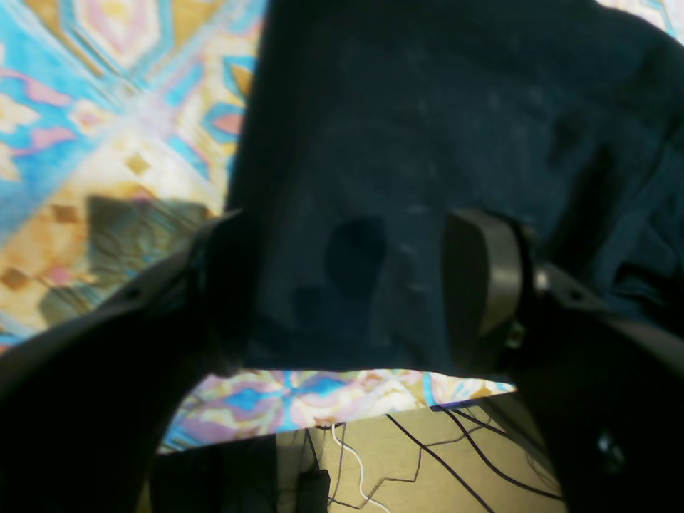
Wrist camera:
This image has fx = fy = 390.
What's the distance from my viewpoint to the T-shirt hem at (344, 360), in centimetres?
19.0
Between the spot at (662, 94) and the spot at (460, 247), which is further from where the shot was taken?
spot at (662, 94)
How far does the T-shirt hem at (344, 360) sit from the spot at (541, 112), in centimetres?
15.6
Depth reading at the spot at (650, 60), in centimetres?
19.2
